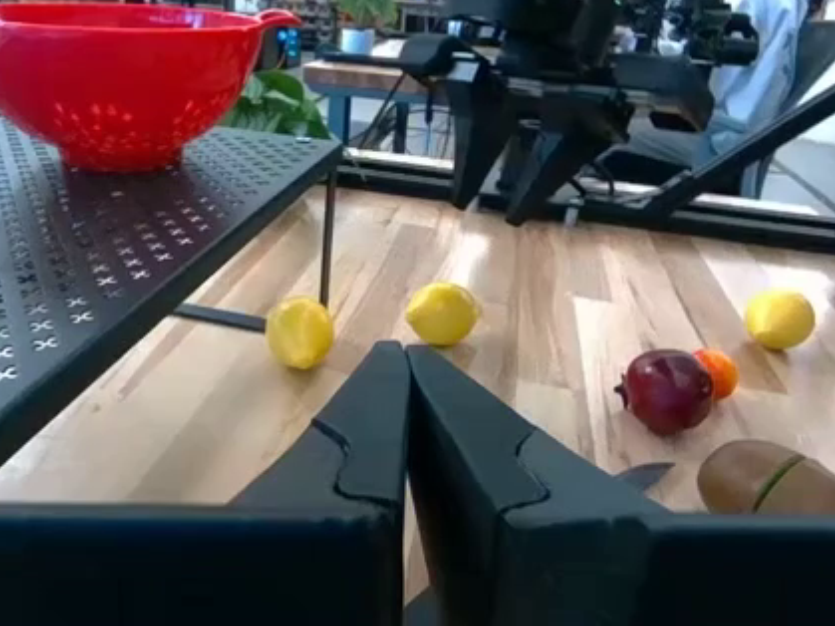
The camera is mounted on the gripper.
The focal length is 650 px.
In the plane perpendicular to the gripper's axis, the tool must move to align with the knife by 15 centimeters right and 16 centimeters down.
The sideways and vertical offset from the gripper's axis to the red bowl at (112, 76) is 11 centimeters left and 4 centimeters up.
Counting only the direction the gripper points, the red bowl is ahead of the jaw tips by 18 centimeters.
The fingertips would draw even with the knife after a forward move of 19 centimeters.
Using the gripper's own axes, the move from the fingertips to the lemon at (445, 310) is 6 centimeters right, 12 centimeters down and 32 centimeters forward.
